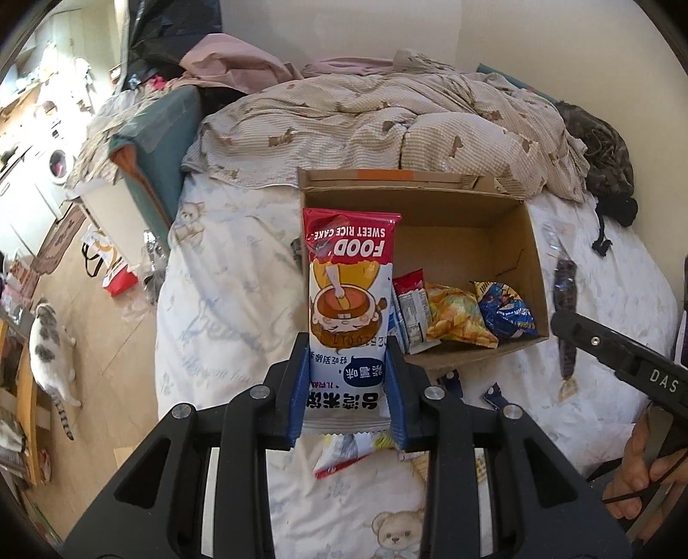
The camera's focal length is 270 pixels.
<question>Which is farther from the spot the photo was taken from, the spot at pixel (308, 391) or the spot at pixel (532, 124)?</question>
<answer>the spot at pixel (532, 124)</answer>
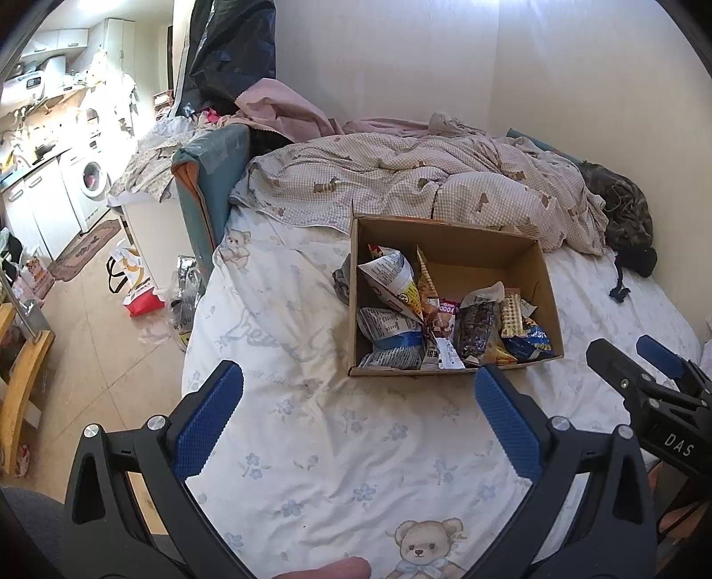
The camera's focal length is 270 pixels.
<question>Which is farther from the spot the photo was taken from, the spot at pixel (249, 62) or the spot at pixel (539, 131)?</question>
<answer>the spot at pixel (539, 131)</answer>
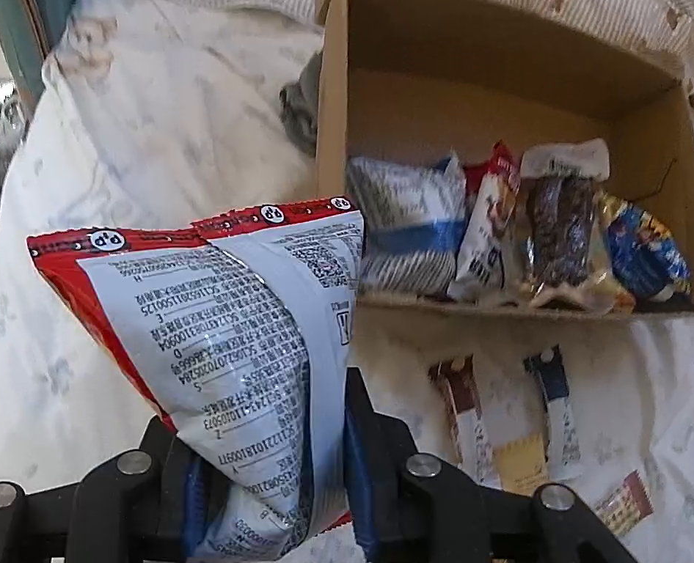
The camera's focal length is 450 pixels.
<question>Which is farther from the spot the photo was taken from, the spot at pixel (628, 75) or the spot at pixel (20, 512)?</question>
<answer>the spot at pixel (628, 75)</answer>
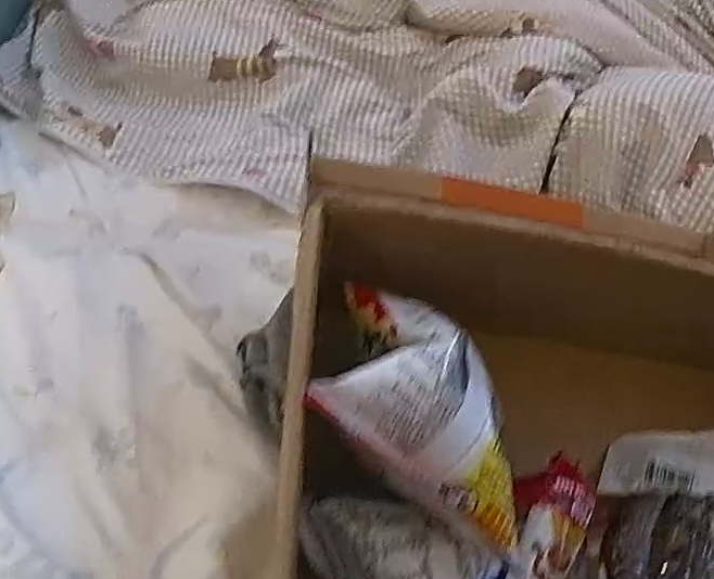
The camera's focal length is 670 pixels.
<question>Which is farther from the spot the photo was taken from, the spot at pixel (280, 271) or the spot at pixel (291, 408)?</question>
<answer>the spot at pixel (280, 271)</answer>
